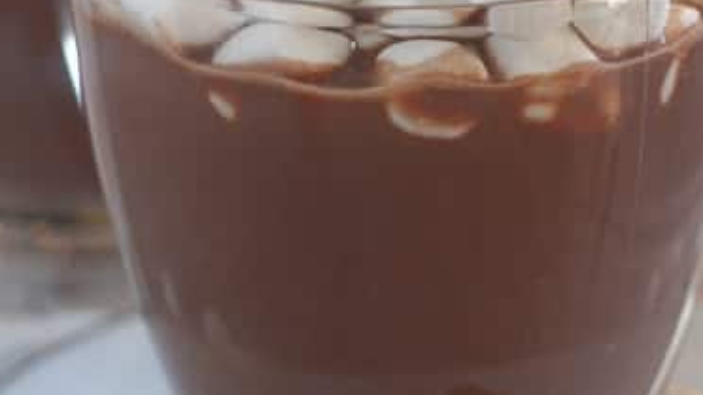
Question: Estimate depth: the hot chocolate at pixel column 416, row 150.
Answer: Approximately 0.42 metres

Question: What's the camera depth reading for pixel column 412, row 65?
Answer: Approximately 0.42 metres

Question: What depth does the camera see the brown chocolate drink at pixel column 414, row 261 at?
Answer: Approximately 0.43 metres

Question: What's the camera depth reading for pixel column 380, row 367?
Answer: Approximately 0.44 metres

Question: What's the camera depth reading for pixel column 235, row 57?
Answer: Approximately 0.43 metres

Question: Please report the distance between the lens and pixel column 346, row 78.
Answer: Approximately 0.42 metres

